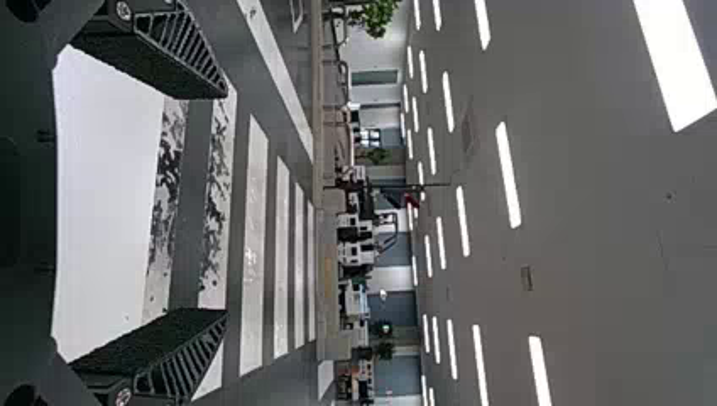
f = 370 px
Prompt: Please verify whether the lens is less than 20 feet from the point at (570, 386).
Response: Yes

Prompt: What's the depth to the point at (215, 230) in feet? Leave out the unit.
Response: 8.3

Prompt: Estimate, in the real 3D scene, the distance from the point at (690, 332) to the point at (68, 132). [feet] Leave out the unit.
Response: 8.6

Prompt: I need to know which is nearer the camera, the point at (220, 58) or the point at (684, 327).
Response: point at (684, 327)

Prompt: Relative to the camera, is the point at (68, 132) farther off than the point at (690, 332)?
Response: No

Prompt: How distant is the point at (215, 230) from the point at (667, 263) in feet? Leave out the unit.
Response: 9.0

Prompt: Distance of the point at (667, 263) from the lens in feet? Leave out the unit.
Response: 6.6

